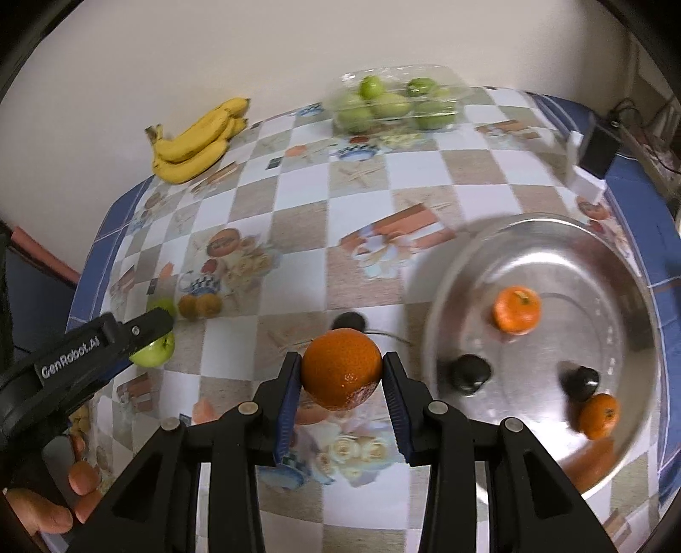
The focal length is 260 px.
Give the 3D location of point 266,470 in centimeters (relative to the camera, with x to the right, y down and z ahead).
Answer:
(-6.1, 14.8, 17.6)

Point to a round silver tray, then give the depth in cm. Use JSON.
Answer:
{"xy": [553, 264], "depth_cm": 17.3}

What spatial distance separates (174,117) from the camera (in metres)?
0.353

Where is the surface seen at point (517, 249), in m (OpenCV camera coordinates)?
(0.148, -0.036, 0.178)

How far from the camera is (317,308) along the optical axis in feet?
0.728

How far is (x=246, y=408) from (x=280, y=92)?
48.5 cm

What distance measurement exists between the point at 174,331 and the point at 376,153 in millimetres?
316

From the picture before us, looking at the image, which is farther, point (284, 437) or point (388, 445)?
point (388, 445)

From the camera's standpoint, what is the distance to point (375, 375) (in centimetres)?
10.8

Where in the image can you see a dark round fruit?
(349, 321)

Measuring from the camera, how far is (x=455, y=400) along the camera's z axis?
157 mm

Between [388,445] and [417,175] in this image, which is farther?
[417,175]

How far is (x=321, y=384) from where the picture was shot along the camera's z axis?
105mm

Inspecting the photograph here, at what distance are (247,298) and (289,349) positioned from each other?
0.233 ft

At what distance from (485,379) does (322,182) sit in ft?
0.828

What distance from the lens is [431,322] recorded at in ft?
0.529

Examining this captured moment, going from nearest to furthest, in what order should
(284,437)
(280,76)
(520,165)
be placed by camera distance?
1. (284,437)
2. (520,165)
3. (280,76)

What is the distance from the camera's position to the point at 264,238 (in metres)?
0.269

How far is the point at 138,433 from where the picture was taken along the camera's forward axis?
22.0 centimetres
